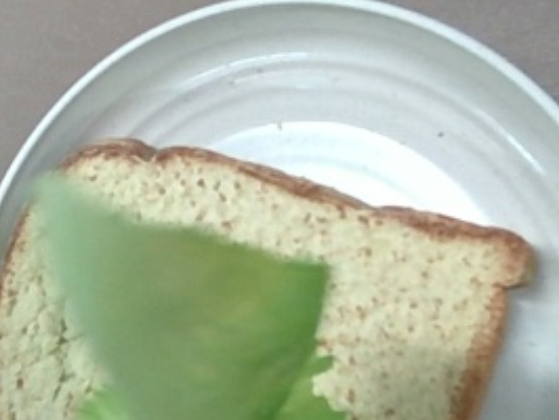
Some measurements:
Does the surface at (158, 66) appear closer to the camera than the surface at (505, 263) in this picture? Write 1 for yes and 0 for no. 0
